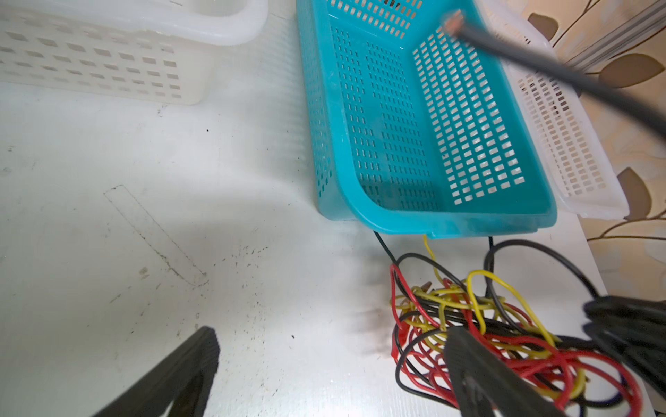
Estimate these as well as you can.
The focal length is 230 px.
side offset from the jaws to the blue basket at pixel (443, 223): 73 mm right.
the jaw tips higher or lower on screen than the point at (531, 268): Lower.
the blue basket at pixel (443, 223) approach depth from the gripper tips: 67 mm.
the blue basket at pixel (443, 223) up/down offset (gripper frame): 12 mm up.
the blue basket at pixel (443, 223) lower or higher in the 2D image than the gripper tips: Higher.
